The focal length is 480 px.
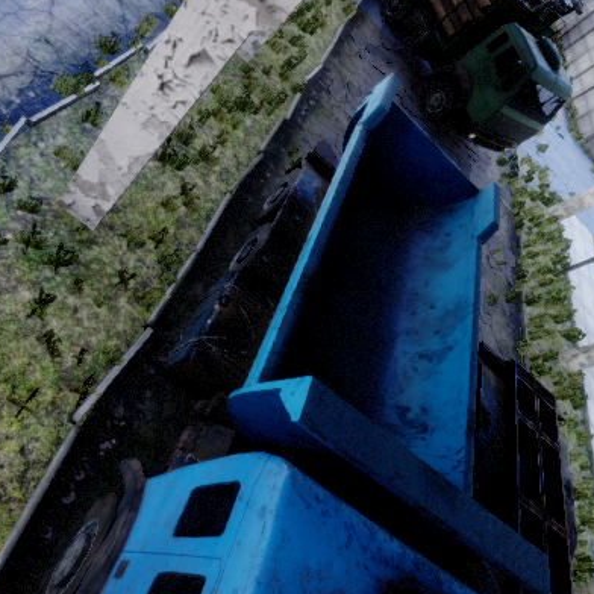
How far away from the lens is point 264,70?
10.6 m

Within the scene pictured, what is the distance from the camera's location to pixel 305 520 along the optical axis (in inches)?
123

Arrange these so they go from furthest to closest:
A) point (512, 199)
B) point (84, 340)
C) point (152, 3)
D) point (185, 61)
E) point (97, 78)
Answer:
1. point (512, 199)
2. point (152, 3)
3. point (97, 78)
4. point (84, 340)
5. point (185, 61)

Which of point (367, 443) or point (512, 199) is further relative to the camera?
point (512, 199)

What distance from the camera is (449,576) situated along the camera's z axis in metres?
3.80

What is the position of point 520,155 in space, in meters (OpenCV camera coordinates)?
(9.66, -6.21, 20.27)

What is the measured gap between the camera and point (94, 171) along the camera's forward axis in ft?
19.5

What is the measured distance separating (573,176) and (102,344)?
83.6 ft

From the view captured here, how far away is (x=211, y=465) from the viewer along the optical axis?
12.5 feet

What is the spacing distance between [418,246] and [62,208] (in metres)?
5.66

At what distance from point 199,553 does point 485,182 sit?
53.5ft

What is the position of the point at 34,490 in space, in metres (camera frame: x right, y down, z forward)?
(-2.81, 2.01, 5.53)

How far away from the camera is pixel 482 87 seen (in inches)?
540

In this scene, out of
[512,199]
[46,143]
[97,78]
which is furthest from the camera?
[512,199]

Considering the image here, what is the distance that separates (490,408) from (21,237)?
26.2ft

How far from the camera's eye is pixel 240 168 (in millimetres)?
9161

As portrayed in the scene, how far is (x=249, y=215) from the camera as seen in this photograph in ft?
29.2

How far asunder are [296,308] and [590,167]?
29.5 metres

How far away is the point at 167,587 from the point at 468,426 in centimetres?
356

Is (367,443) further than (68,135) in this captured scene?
No

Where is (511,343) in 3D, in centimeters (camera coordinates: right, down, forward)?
(582, 115, 1346)

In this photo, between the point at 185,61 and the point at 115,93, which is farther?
the point at 115,93

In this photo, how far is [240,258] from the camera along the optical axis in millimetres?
7621
